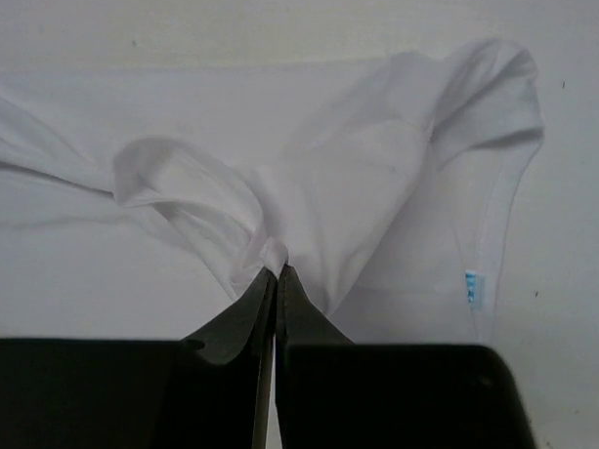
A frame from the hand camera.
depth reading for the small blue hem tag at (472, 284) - 0.217 m.
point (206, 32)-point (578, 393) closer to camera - Point (578, 393).
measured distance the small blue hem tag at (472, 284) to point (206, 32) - 0.238 m.
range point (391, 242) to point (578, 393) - 0.127 m.
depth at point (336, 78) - 0.240 m.
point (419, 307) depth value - 0.224 m.
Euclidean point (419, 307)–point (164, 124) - 0.211 m.
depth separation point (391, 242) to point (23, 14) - 0.078 m.
